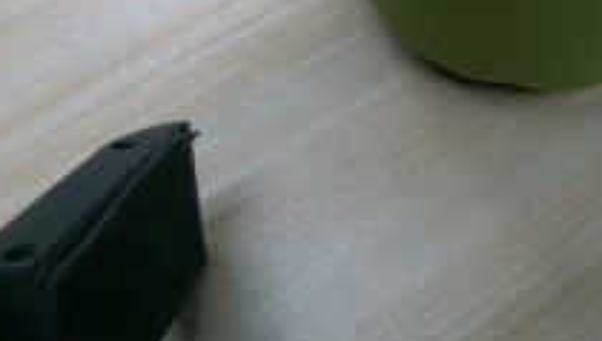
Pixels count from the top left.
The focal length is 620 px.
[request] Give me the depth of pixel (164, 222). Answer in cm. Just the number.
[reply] 8.3
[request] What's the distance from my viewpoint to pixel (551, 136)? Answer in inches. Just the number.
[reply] 4.2
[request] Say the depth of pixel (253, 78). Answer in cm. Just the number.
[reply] 12.0
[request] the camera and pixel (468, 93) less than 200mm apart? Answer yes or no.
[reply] Yes
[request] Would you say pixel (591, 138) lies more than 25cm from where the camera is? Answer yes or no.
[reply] No
